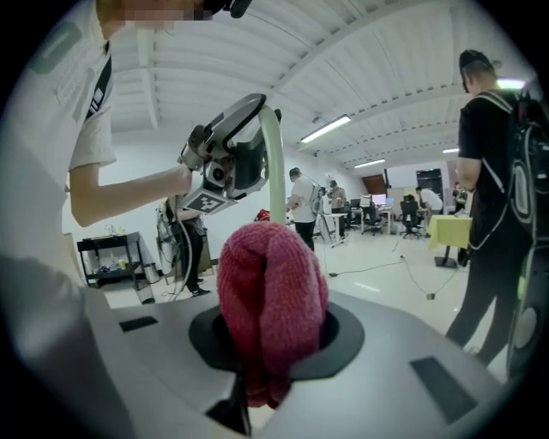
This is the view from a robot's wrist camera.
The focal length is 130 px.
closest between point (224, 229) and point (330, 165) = point (224, 229)
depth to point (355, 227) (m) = 4.58
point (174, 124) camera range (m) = 1.80
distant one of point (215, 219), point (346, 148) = point (346, 148)
